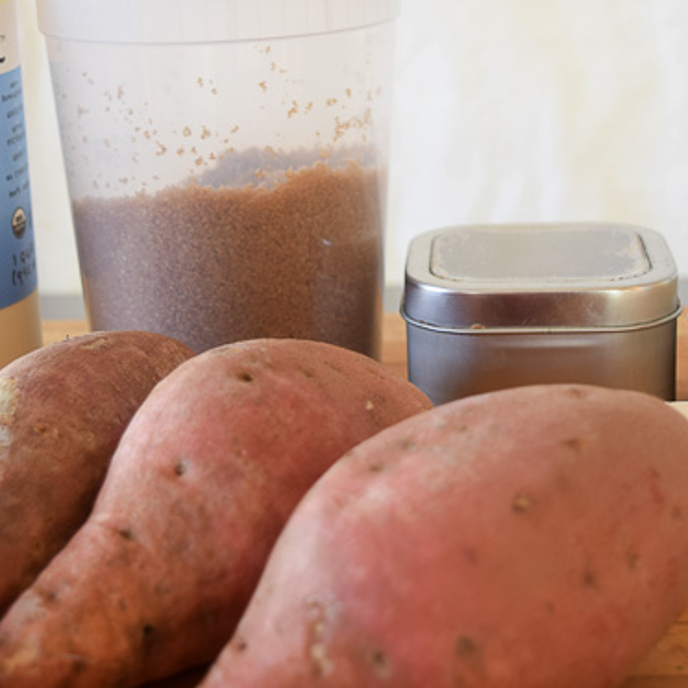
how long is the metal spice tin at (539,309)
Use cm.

8.3 centimeters

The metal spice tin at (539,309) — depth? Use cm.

55.8 centimeters

